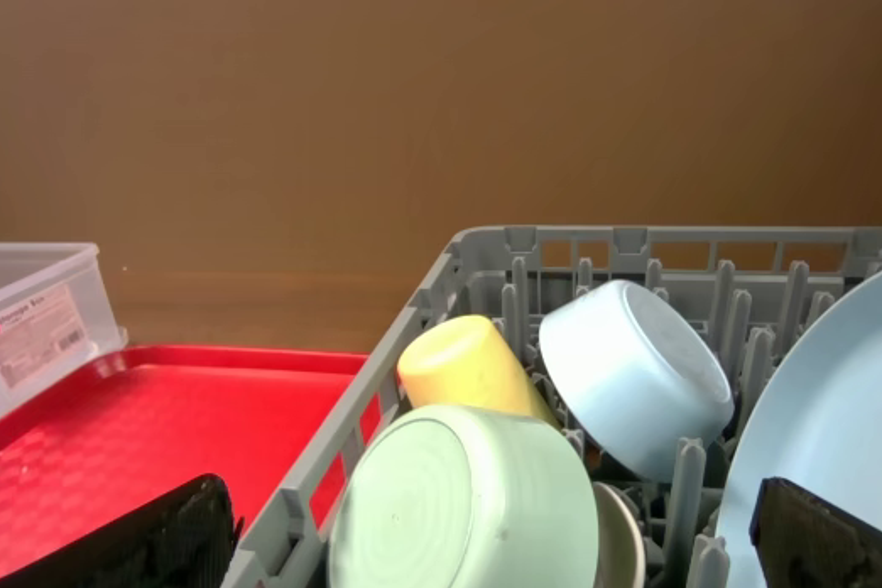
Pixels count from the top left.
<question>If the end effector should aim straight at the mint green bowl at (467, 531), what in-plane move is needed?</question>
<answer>left: 0.9 cm and down: 7.4 cm</answer>
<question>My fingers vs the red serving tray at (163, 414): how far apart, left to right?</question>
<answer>left: 26.3 cm</answer>
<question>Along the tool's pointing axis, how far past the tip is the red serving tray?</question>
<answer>~28.0 cm</answer>
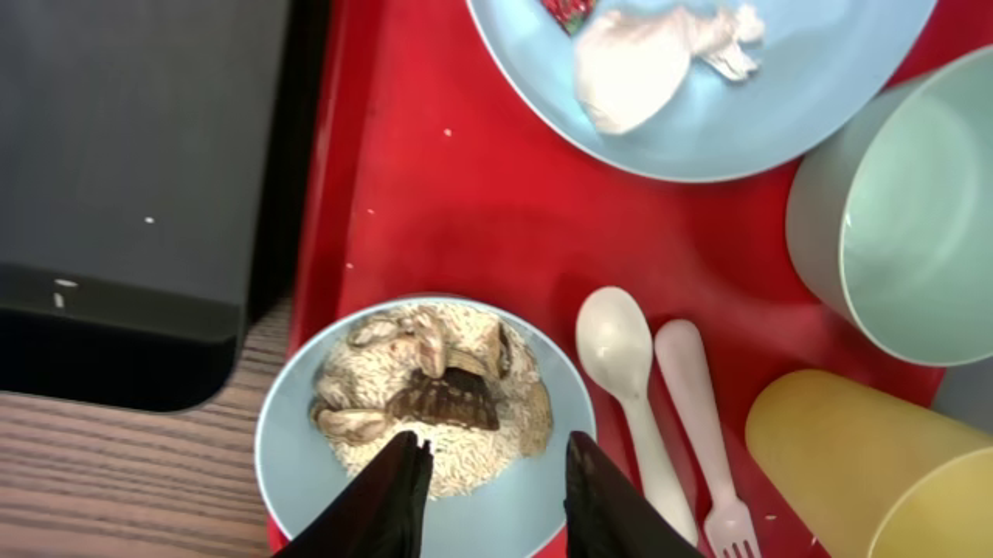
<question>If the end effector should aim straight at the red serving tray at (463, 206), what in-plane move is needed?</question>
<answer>left: 1.4 cm and up: 0.9 cm</answer>
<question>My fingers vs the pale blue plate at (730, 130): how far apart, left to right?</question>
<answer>right: 9.5 cm</answer>
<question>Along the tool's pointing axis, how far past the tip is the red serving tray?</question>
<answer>~12.6 cm</answer>
